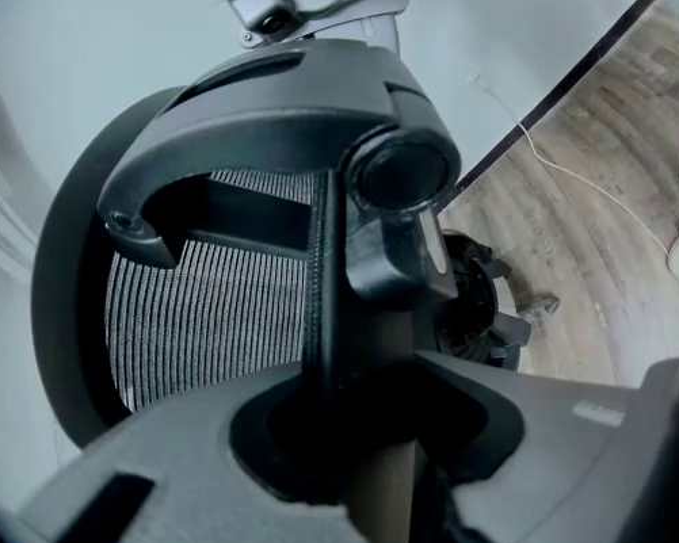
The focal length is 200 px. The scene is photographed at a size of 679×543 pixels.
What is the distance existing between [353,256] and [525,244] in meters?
0.940

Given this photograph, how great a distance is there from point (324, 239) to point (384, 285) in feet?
0.097

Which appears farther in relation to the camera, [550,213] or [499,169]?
[499,169]

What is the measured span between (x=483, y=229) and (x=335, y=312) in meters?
1.050

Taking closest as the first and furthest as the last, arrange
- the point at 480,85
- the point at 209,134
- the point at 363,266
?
the point at 209,134, the point at 363,266, the point at 480,85

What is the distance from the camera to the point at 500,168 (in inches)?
28.29

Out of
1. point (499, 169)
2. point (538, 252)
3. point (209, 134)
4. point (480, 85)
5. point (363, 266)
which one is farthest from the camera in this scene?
point (499, 169)

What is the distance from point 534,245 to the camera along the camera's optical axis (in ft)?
1.954

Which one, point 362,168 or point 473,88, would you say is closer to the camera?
point 362,168

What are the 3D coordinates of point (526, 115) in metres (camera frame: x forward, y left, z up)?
(0.487, -0.745, 0.631)

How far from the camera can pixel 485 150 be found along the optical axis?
694 millimetres

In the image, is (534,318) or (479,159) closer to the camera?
(534,318)

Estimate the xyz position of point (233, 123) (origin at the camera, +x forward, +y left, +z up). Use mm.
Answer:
(42, 28, 36)

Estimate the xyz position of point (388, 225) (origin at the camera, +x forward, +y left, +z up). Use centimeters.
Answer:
(7.2, -1.8, 1.7)

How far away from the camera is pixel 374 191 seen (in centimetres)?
5.8

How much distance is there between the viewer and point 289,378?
8.0 cm

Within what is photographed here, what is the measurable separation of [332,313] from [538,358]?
945 mm

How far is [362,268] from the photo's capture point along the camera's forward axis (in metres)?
0.075

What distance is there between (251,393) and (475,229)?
1.109 metres

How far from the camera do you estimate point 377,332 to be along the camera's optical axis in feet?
0.280

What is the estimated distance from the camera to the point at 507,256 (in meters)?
0.713

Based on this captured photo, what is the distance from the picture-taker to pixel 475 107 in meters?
0.527

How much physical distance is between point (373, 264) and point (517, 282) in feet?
3.070
